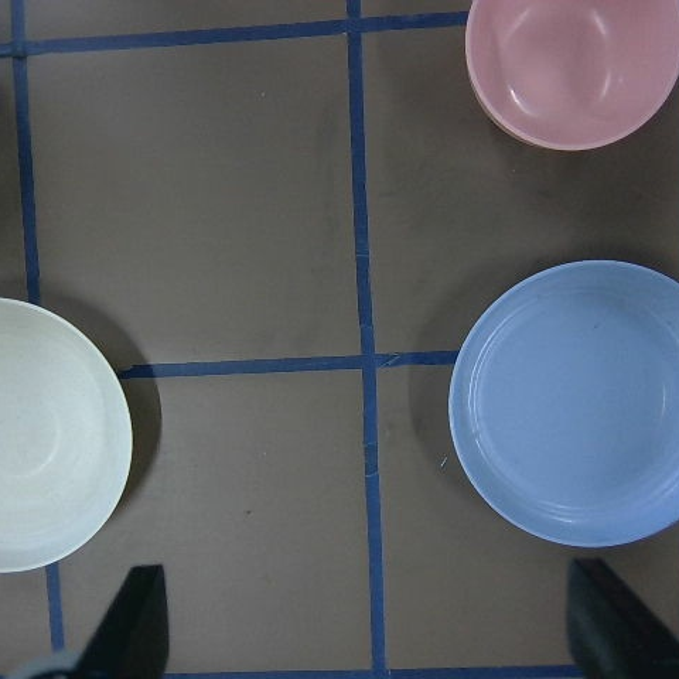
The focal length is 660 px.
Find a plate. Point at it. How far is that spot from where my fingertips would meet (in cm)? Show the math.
Where the fingertips would meet: at (362, 576), depth ~ 16.0 cm
Plate: at (596, 388), depth ~ 47.5 cm
Ahead = object depth - fingertip depth = 47.5 - 16.0 = 31.5 cm
Right of the fingertips ~ 19.2 cm
Down from the fingertips ~ -2.2 cm
Straight-line distance = sqrt(ahead**2 + right**2 + down**2) = sqrt(31.5**2 + 19.2**2 + (-2.2)**2) = 37.0 cm
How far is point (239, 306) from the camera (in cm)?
48.7
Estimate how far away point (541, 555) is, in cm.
48.9
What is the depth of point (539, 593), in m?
0.49
